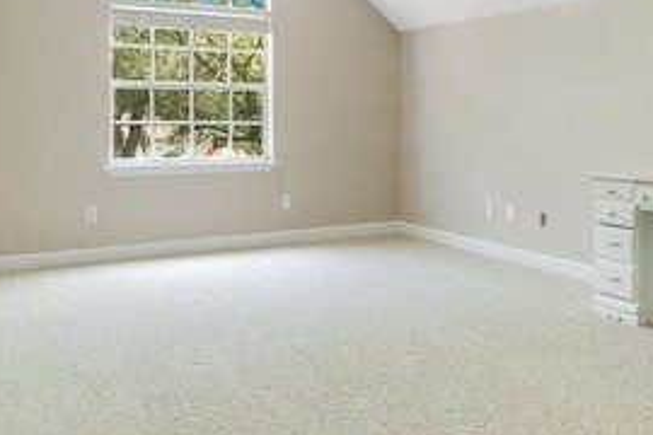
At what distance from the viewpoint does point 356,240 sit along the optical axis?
7.46 metres

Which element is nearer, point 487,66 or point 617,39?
point 617,39

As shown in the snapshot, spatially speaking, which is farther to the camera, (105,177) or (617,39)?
(105,177)

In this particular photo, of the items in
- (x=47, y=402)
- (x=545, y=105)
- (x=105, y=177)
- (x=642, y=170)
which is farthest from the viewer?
(x=105, y=177)

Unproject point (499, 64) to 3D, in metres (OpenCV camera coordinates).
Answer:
(1.36, -1.21, 6.19)

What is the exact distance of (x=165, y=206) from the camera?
7.02 metres

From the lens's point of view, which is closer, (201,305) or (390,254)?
(201,305)

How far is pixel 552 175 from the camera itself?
18.7 ft

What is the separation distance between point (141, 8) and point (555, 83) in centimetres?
336

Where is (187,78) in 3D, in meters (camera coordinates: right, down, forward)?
(-1.12, -1.18, 7.11)

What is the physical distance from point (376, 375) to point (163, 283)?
258 centimetres

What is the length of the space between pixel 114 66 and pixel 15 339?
286 cm

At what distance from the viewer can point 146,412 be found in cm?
344

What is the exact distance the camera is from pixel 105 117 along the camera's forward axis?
22.2 feet

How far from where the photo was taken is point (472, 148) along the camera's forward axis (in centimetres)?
661

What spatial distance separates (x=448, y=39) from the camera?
6867 millimetres

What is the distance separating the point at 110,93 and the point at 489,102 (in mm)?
2976

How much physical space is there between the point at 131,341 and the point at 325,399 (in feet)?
4.73

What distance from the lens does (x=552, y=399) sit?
3.22m

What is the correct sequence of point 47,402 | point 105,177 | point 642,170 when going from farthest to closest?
point 105,177
point 642,170
point 47,402

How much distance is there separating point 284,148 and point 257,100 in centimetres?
49

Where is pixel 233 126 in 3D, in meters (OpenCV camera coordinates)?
(-0.76, -0.80, 7.31)

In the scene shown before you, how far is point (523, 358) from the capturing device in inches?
149
